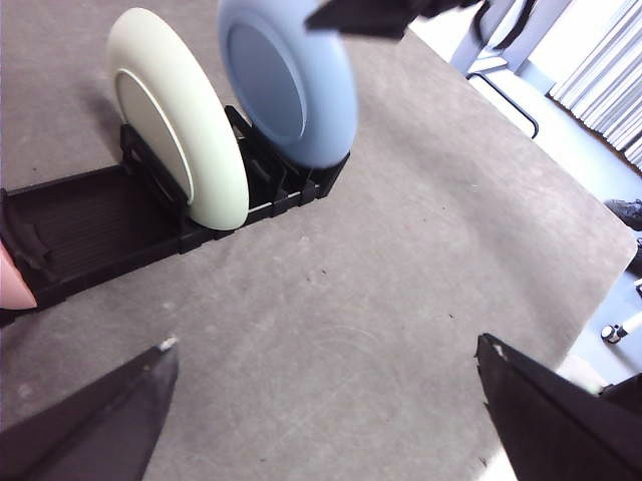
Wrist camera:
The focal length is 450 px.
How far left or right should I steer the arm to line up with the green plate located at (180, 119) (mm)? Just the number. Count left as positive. +107
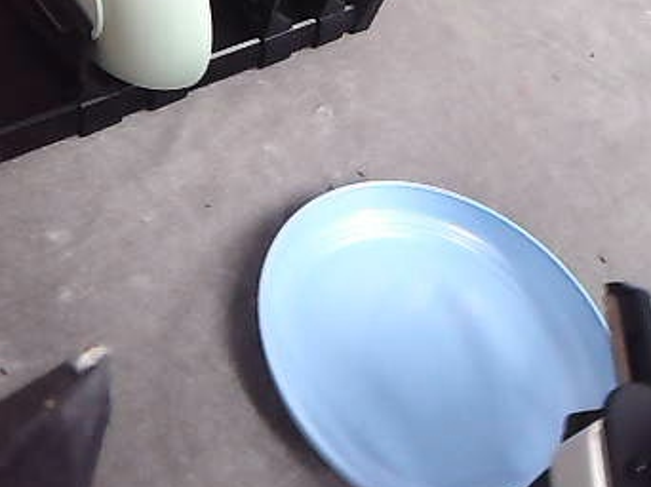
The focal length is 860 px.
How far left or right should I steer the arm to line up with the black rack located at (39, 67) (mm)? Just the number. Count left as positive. +186
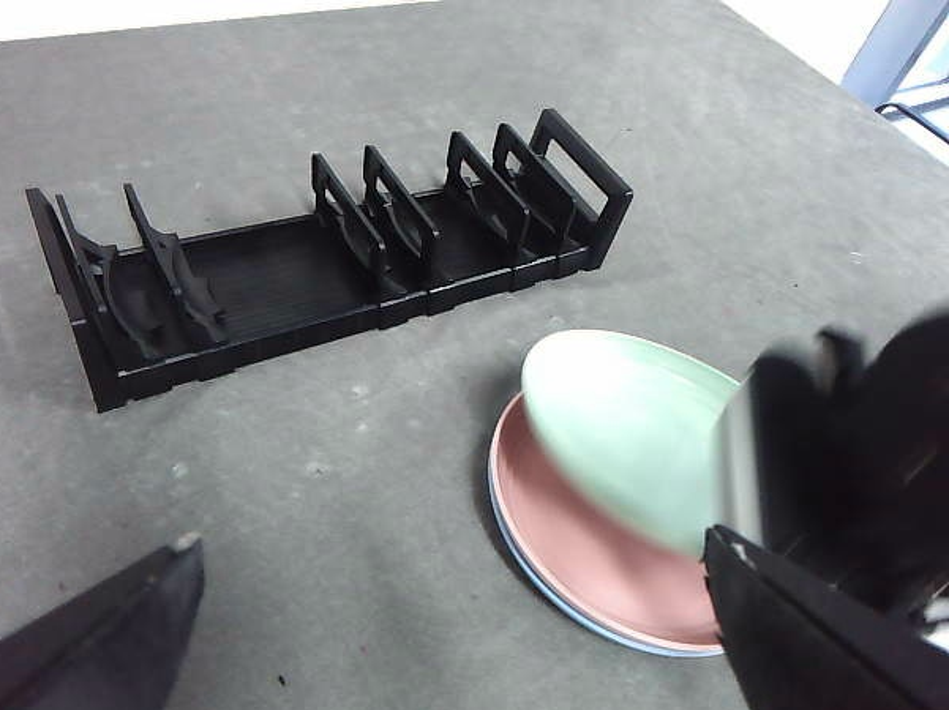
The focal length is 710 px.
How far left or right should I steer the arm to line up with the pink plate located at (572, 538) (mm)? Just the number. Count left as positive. -70
